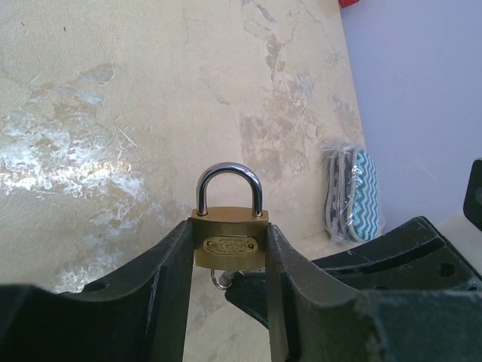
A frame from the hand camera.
How much is the width of the padlock?
Answer: about 3.6 centimeters
What depth would a depth sensor at the camera report for the steel shackle?
Answer: about 13.1 centimeters
I need the actual distance from the steel shackle located at (224, 167) to the padlock located at (228, 233), not the on-screen one.
Answer: about 3.2 centimeters
